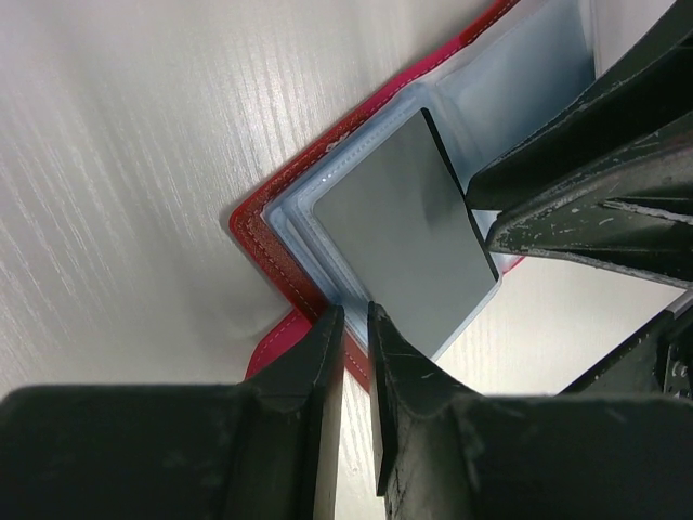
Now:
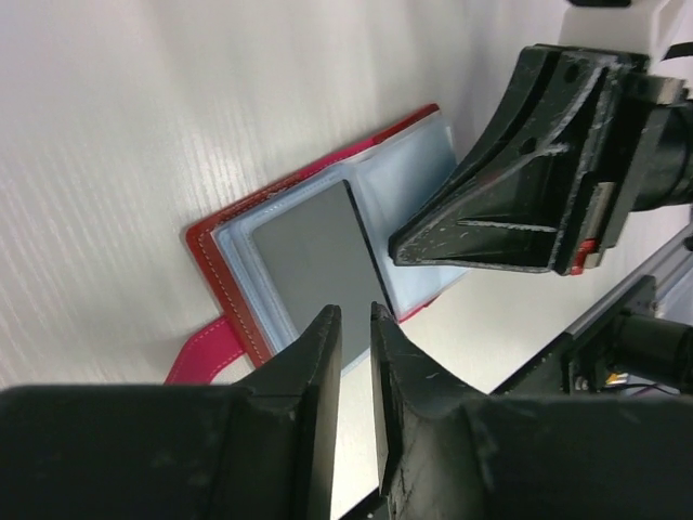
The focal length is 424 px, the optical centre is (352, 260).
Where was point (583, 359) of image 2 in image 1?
[683, 342]
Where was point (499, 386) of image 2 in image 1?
[590, 369]
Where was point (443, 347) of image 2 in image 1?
[537, 324]
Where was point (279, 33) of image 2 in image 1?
out of view
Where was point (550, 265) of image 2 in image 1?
out of view
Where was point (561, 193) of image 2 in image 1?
out of view
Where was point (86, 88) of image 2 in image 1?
out of view
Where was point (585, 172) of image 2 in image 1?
out of view
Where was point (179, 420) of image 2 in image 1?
on the gripper
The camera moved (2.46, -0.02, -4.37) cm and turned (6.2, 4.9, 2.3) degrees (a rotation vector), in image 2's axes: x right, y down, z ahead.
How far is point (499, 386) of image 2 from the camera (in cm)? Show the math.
Same point in image 1: (590, 369)
Lens distortion: small
Without the rotation = (590, 369) rotated by (-6.2, -4.9, -2.3) degrees = (556, 405)
Disparity in x = 556 - 499 = 57 px
Pixels from centre = 556 - 352 = 204 px
Depth = (focal length × move right - pixels from centre × move ahead) / disparity = (424 × 2.46 - 204 × (-4.37)) / 57 = (1043.04 - (-891.48)) / 57 = 1934.52 / 57 = 33.9 cm
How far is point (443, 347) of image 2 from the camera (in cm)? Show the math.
Same point in image 1: (537, 324)
Lens distortion: small
Without the rotation = (537, 324) rotated by (-6.2, -4.9, -2.3) degrees = (502, 362)
Disparity in x = 502 - 443 = 59 px
Pixels from centre = 502 - 352 = 150 px
Depth = (focal length × move right - pixels from centre × move ahead) / disparity = (424 × 2.46 - 150 × (-4.37)) / 59 = (1043.04 - (-655.5)) / 59 = 1698.54 / 59 = 28.8 cm
